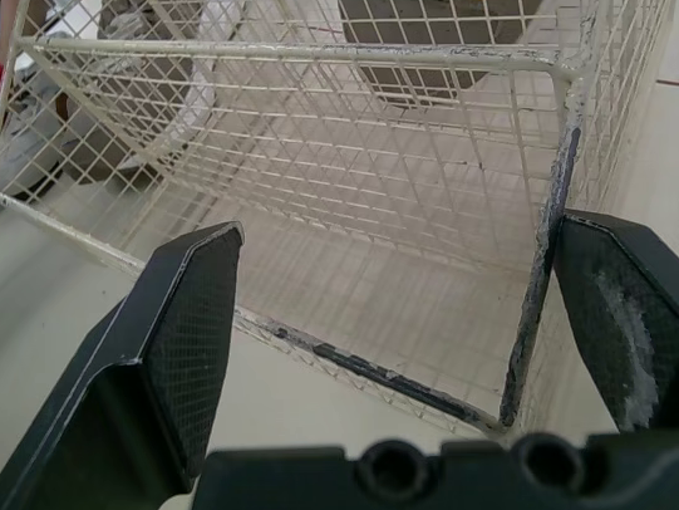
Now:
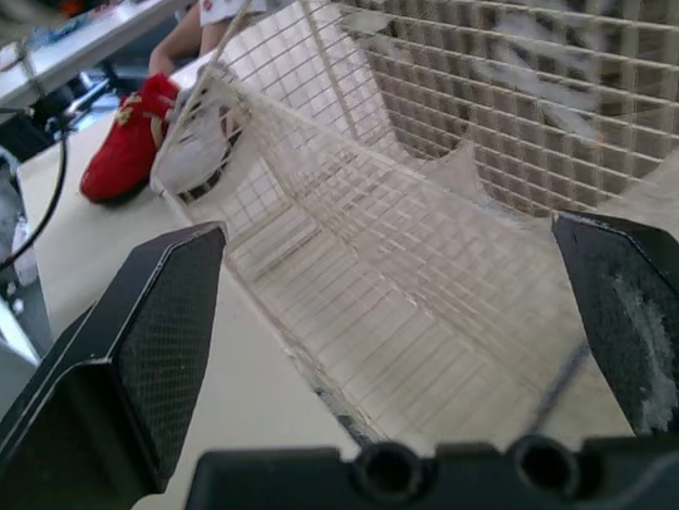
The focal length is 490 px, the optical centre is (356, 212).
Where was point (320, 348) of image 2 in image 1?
hidden
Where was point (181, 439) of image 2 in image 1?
on the gripper
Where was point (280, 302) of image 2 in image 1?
hidden
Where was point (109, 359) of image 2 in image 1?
on the gripper
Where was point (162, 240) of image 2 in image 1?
on the gripper
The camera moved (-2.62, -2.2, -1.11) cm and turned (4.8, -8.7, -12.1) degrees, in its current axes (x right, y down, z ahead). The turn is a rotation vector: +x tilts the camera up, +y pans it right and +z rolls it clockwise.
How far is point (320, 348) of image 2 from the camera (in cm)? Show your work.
In image 1: hidden, so can't triangulate
Depth ≈ 30.4 cm
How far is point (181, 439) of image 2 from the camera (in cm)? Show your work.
In image 1: it moves with the camera, so can't triangulate
Depth ≈ 7.5 cm
